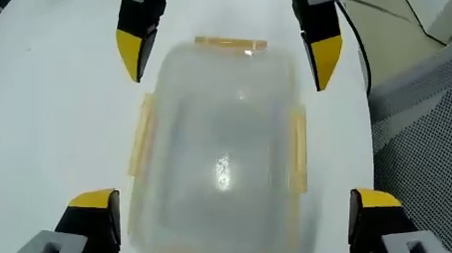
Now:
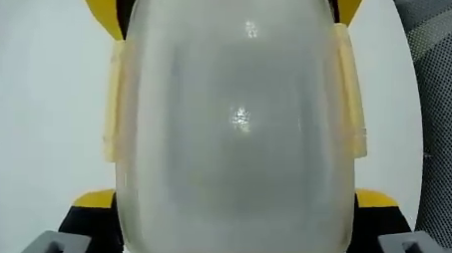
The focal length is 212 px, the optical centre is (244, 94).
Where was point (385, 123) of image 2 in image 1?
[338, 204]
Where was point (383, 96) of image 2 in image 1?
[339, 182]
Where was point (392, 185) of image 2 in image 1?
out of view
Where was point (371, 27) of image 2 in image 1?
[340, 123]
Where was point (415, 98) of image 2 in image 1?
[370, 184]
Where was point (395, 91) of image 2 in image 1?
[351, 178]
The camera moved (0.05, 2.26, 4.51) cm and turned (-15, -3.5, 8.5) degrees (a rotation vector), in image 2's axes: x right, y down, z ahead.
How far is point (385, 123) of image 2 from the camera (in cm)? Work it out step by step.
Same point in image 1: (338, 204)
Lens distortion: too large to triangulate
Estimated depth ~ 14.5 cm
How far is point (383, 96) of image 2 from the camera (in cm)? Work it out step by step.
Same point in image 1: (339, 182)
Lens distortion: too large to triangulate
Estimated depth ~ 15.0 cm
